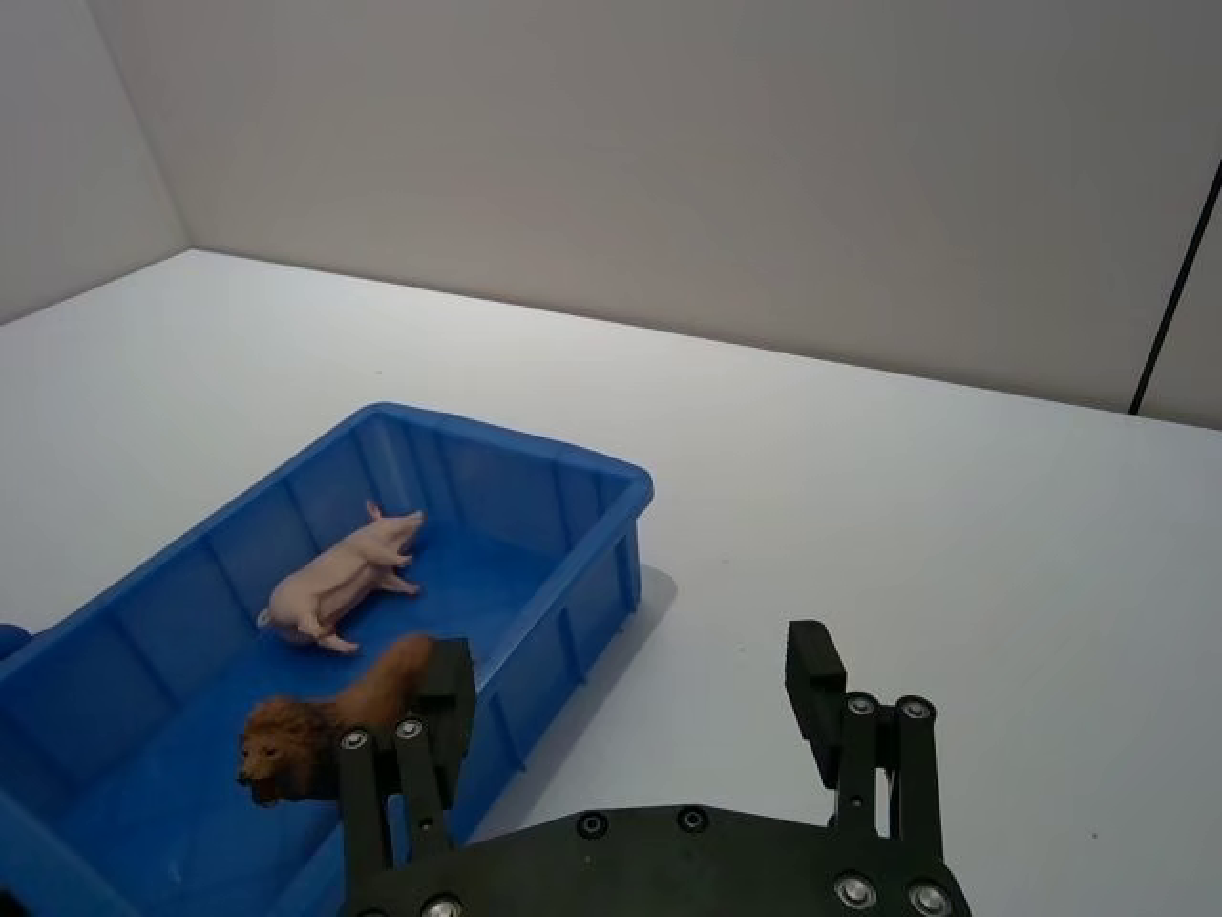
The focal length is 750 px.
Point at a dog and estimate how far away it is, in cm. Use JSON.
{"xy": [323, 726], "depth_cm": 25.6}
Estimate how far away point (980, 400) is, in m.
0.471
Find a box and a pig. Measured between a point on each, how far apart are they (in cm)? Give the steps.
Box: pixel (514, 442), depth ≈ 37.1 cm
Pig: pixel (344, 572), depth ≈ 36.6 cm
Offset in the image plane ≈ 10.4 cm
Depth offset = 37.1 − 36.6 = 0.5 cm
Distance = √(offset in the image plane² + depth offset²) = √(10.4² + 0.5²) = 10.4 cm
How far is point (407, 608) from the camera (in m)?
0.381
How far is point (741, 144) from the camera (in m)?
0.490
